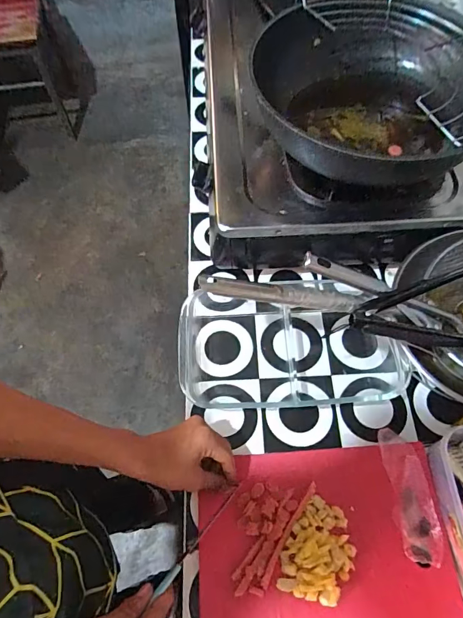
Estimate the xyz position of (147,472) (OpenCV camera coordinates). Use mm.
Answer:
(-86, 168, 399)

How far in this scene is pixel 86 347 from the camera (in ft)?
4.883

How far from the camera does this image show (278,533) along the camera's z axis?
42.9 cm

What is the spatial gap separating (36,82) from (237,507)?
6.657 ft

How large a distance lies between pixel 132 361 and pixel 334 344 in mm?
1053

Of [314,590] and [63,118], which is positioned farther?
[63,118]

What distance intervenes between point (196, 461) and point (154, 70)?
8.075 ft

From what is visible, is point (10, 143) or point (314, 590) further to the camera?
point (10, 143)

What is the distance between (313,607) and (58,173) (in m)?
2.099

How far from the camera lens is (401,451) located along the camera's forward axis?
46.2 cm

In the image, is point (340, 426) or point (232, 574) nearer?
point (232, 574)

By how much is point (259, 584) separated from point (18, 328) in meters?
1.428

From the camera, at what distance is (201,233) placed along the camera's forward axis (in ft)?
2.194

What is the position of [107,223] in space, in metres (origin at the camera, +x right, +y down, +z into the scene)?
(-0.543, -0.373, 1.785)

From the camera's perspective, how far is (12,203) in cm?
184.4

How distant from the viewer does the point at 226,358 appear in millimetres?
551

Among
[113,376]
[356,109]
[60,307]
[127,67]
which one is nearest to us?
[356,109]

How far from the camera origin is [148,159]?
2.021m

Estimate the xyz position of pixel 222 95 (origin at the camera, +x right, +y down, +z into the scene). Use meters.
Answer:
(-0.017, -0.412, 0.795)

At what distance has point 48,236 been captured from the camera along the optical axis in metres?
1.770

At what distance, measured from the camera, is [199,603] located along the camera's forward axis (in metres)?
0.408

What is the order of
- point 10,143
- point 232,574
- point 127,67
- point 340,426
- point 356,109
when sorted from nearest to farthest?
point 232,574 → point 340,426 → point 356,109 → point 10,143 → point 127,67

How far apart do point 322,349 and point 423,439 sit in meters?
0.170
